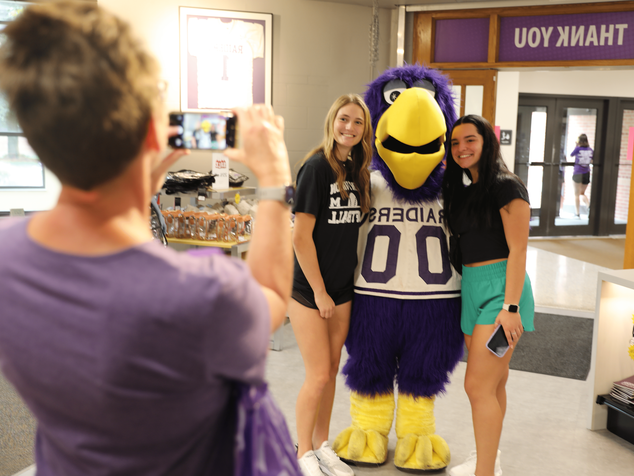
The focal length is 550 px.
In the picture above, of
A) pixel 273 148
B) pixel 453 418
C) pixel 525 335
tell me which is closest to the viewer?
pixel 273 148

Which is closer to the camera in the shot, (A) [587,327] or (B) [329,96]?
(A) [587,327]

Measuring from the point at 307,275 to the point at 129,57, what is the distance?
155 centimetres

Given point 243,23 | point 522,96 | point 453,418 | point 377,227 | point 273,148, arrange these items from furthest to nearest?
point 522,96
point 243,23
point 453,418
point 377,227
point 273,148

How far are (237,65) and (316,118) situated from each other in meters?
0.85

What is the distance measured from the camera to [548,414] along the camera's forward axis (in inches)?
110

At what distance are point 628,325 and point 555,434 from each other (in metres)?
0.64

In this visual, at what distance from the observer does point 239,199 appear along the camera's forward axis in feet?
13.3

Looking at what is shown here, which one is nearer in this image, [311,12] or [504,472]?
[504,472]

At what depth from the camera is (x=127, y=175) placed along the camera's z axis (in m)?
0.59

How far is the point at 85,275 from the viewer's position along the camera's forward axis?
551 millimetres

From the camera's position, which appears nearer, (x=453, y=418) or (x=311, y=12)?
(x=453, y=418)

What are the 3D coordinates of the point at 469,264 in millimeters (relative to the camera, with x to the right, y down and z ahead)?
(568, 97, 2037)

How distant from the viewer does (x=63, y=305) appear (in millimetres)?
553

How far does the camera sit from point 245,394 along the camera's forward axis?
0.67 m

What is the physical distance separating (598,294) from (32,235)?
2.63 meters

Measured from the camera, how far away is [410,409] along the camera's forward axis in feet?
7.43

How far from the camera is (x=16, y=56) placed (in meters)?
0.55

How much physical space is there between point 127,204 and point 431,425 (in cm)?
200

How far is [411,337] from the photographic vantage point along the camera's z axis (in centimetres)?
216

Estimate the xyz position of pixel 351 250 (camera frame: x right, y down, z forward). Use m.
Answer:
(0.14, 0.05, 2.14)

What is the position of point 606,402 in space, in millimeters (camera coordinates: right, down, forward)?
(1355, 771, 2560)

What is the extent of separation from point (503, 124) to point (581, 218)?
2051 mm
